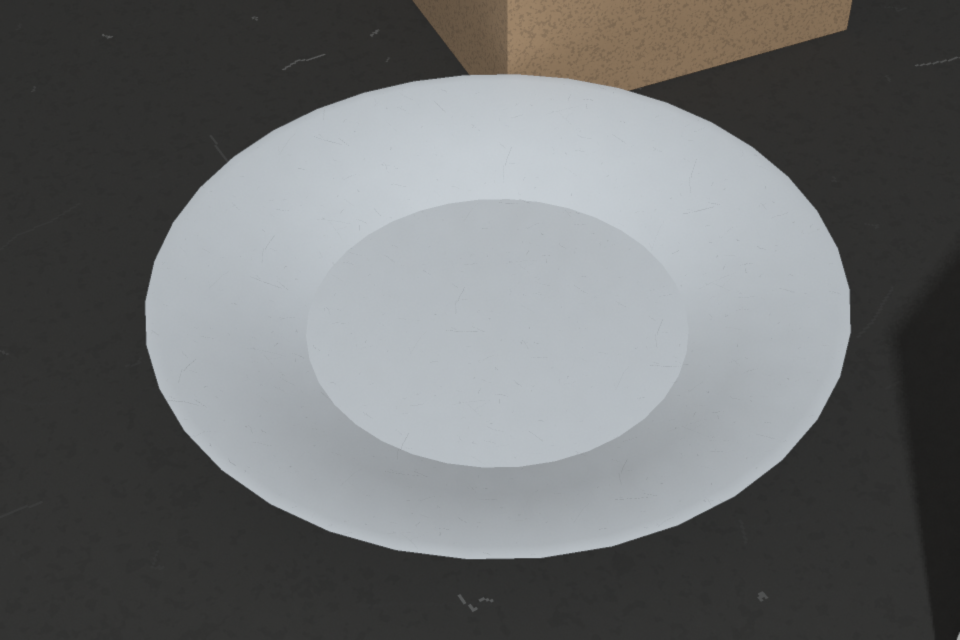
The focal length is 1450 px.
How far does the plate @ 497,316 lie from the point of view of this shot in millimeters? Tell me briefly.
Around 359 millimetres.
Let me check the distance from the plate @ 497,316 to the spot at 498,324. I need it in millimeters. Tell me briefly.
3 millimetres
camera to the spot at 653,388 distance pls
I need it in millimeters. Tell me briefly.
341 millimetres.
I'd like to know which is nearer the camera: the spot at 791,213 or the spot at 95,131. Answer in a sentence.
The spot at 791,213 is closer.
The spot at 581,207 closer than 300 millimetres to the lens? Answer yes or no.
No
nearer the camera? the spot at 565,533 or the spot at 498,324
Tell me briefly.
Looks like the spot at 565,533.
